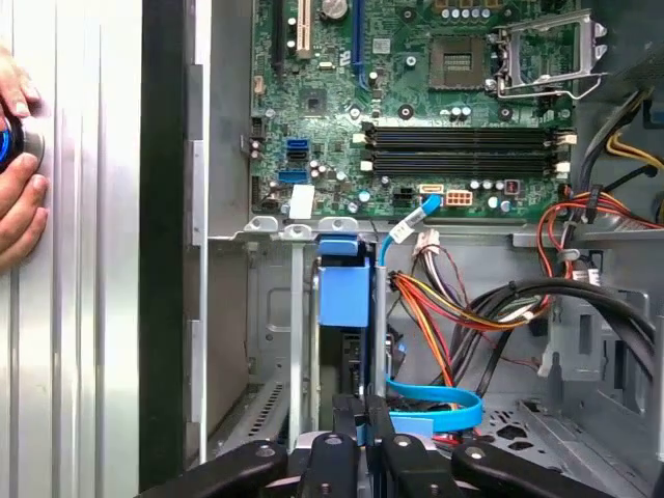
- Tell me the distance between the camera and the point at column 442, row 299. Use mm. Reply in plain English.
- It's about 254 millimetres away.
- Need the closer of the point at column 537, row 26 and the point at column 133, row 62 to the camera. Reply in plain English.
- The point at column 537, row 26 is closer.
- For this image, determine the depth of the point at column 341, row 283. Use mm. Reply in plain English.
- Looks like 181 millimetres.
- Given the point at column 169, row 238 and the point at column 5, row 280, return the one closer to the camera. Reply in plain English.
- That's the point at column 169, row 238.
